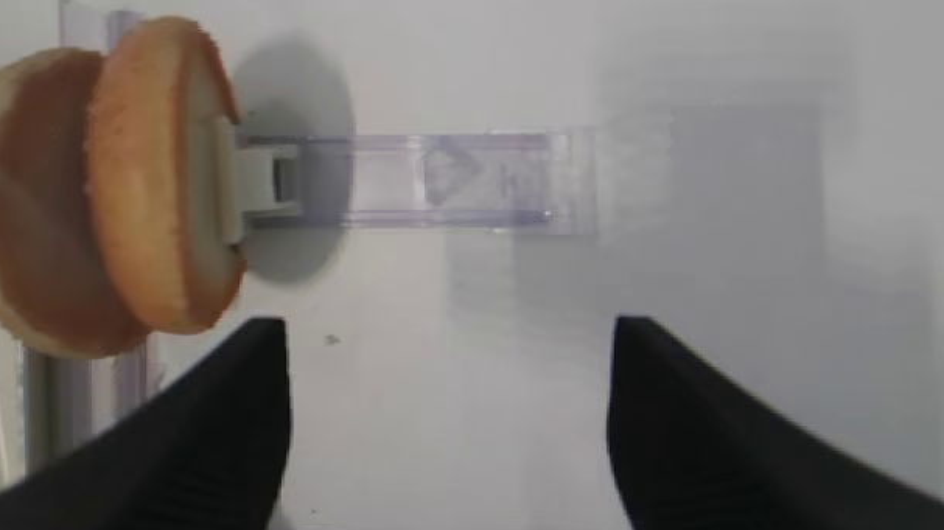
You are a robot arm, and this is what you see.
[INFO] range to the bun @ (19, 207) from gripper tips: 5.3 inches
